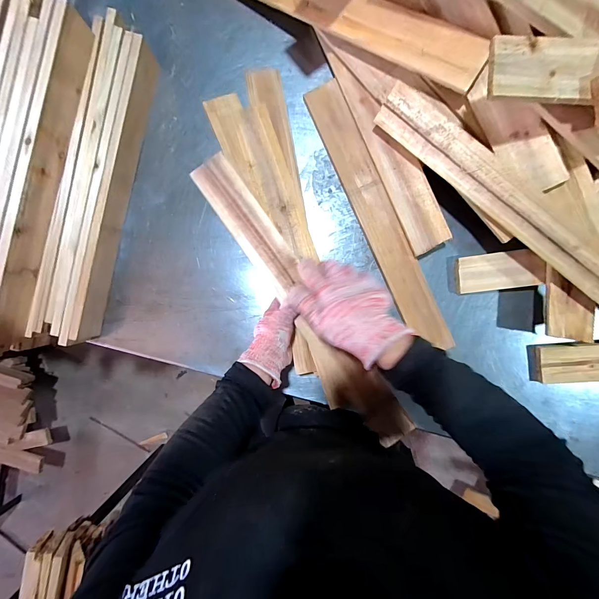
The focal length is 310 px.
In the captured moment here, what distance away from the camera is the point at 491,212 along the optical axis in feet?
1.450

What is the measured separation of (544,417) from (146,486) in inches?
23.39

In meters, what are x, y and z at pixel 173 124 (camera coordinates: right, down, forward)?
(-0.219, -0.302, 0.533)

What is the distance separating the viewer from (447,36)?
40.7 cm

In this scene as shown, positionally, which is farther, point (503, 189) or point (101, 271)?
point (101, 271)

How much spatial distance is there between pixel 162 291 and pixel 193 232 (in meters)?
0.118

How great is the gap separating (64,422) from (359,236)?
5.172 ft

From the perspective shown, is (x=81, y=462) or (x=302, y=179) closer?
(x=302, y=179)

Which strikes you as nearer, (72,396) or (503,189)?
(503,189)

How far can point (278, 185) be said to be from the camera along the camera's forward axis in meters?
0.481

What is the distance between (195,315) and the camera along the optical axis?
54.6cm

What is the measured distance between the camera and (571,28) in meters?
0.337

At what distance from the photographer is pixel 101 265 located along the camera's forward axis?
515 millimetres

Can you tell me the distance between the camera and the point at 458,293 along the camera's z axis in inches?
20.32

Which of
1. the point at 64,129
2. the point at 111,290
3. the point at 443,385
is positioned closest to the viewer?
the point at 443,385

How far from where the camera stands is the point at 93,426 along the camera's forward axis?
131.7cm

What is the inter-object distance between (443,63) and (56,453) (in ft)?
5.964

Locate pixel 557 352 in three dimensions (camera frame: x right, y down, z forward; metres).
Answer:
(0.411, 0.084, 0.491)

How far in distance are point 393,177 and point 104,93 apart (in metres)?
0.473

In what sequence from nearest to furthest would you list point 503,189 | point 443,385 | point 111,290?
point 443,385 < point 503,189 < point 111,290

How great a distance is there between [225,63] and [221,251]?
32.1 cm

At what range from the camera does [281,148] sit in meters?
0.497

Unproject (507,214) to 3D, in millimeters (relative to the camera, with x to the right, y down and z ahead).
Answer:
(291, -119, 430)
